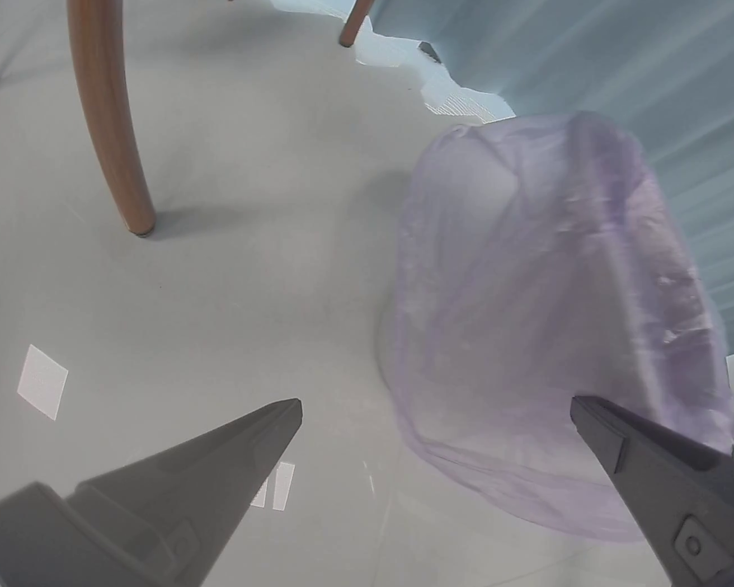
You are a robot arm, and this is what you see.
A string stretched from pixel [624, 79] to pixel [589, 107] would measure 9.2 cm.
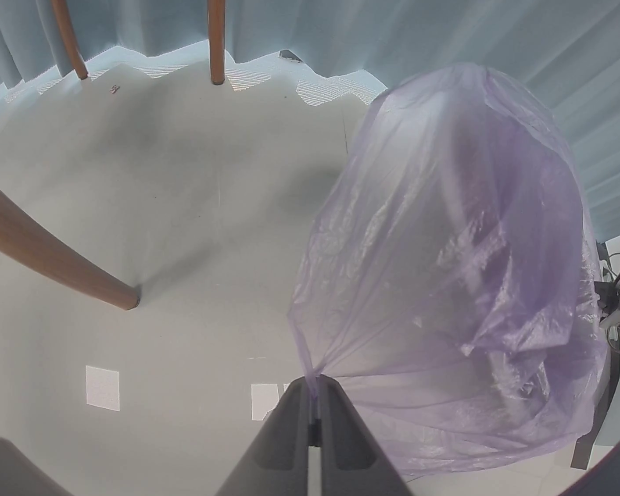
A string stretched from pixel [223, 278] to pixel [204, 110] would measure 31.0 cm.
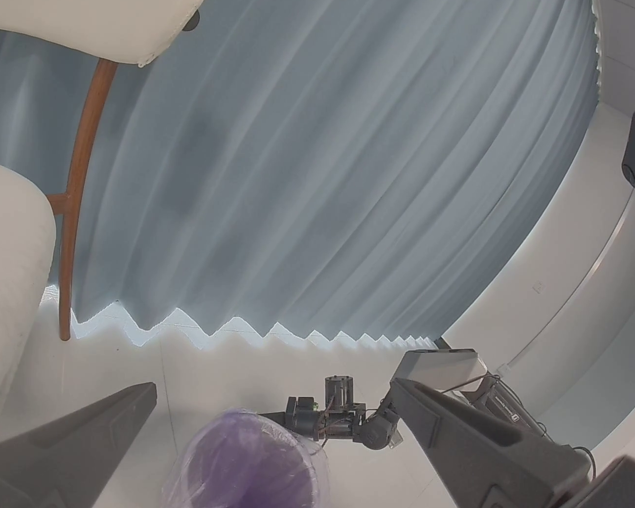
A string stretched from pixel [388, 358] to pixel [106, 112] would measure 160.6 cm.
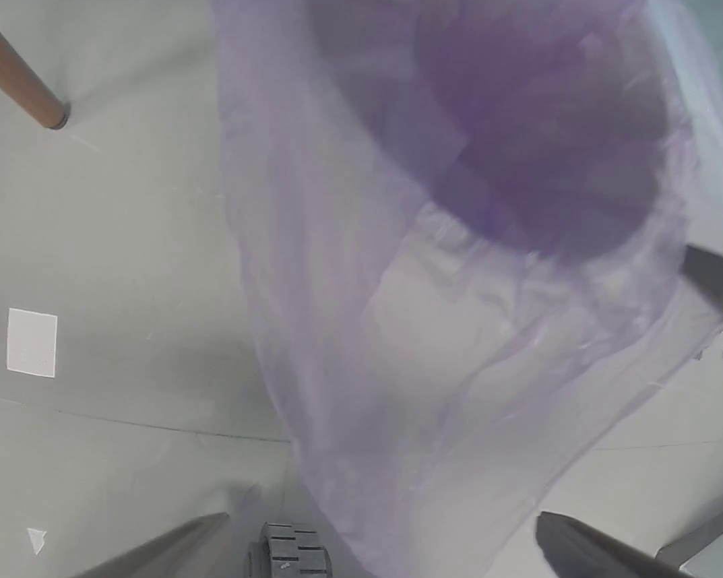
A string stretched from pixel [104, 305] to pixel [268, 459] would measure 24.2 cm.
